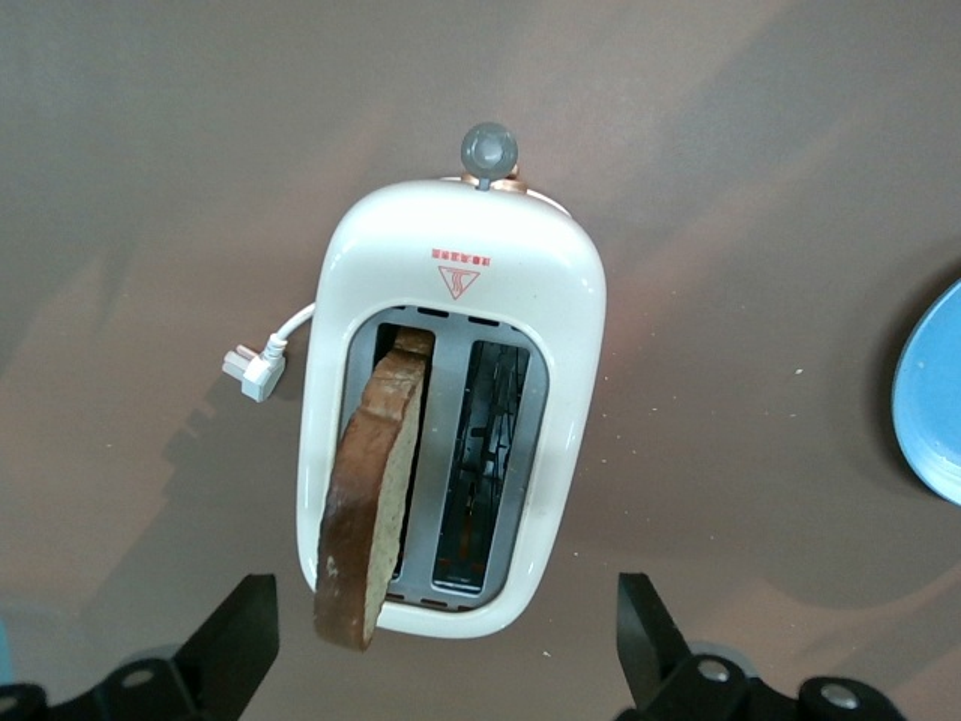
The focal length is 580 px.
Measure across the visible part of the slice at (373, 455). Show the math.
True size ~ 12.2 cm
Edge pixels: (341, 645), (392, 347)
Size in the image = sqrt((392 - 341)**2 + (645 - 347)**2) = 302 px
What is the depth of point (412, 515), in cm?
28.2
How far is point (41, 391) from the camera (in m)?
0.45
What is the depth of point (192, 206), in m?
0.40
